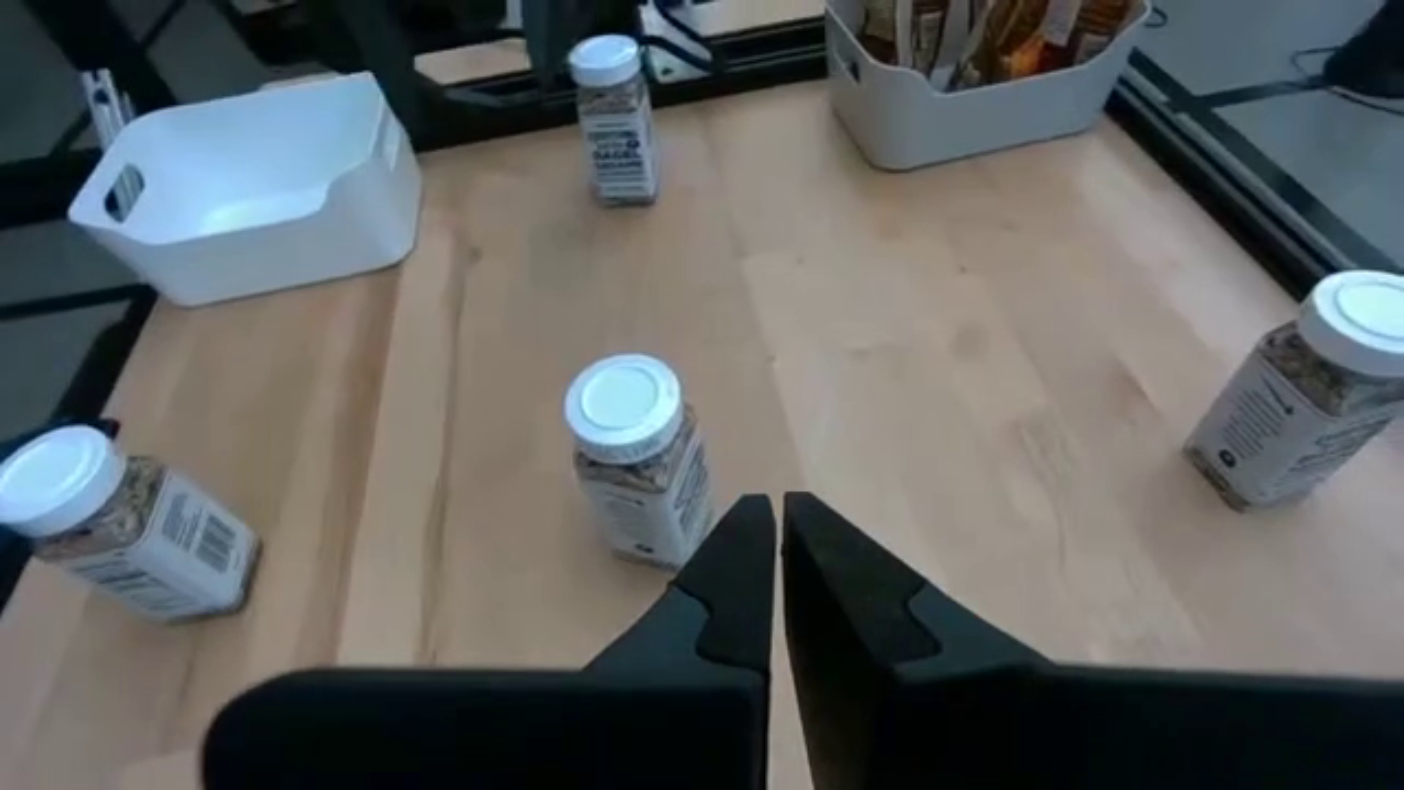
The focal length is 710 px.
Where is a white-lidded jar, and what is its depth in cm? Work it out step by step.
Position in the image: (119, 518)
Opposite edges: (95, 583), (158, 462)
Apparent span = √((158 − 95)² + (583 − 462)²) = 136 px
Physical span ≈ 5.5 cm
Distance from the camera = focal length × physical span ÷ apparent span = 710 × 5.5 ÷ 136 = 28.7 cm
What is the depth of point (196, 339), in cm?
47.7
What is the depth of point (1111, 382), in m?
0.380
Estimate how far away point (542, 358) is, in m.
0.433
